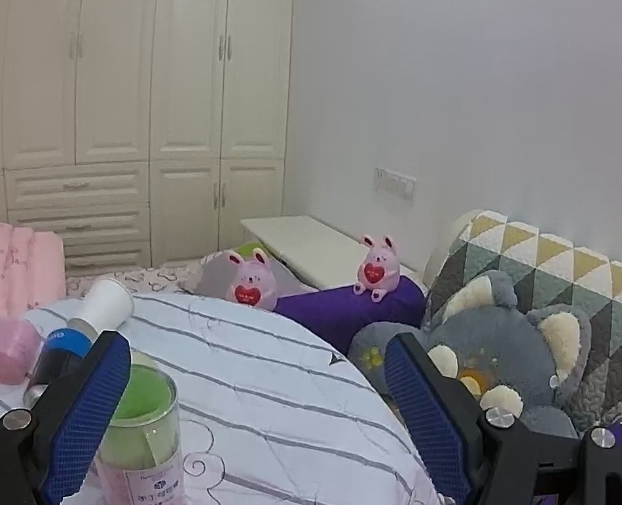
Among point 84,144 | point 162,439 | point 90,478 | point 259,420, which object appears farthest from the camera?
point 84,144

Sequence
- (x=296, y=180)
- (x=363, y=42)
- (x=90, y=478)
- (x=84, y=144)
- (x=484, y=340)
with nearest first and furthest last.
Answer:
(x=90, y=478) → (x=484, y=340) → (x=363, y=42) → (x=84, y=144) → (x=296, y=180)

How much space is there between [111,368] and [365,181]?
168.9 cm

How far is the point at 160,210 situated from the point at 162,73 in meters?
0.74

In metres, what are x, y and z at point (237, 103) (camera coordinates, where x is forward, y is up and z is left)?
(2.098, 0.825, 0.393)

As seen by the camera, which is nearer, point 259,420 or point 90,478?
point 90,478

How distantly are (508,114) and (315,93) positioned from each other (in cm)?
114.8

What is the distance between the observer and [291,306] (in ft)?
3.13

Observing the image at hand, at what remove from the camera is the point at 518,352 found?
728 millimetres

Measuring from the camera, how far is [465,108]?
1.21 meters

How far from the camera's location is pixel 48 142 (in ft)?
5.43

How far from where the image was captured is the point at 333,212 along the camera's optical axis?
6.440 ft

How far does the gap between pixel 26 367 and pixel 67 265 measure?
1.80m

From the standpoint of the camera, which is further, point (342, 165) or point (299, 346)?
point (342, 165)

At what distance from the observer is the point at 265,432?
0.39 m

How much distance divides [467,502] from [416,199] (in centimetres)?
147.4

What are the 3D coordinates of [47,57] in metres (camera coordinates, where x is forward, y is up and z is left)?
(1.503, 0.962, 1.267)

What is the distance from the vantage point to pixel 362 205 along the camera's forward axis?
69.20 inches

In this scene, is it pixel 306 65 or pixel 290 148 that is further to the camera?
pixel 290 148

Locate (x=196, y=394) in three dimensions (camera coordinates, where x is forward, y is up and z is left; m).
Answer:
(0.427, -0.163, 0.127)

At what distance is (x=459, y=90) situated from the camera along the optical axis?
1.22 meters

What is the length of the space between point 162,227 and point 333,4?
1493mm

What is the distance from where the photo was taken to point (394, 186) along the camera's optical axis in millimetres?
1574
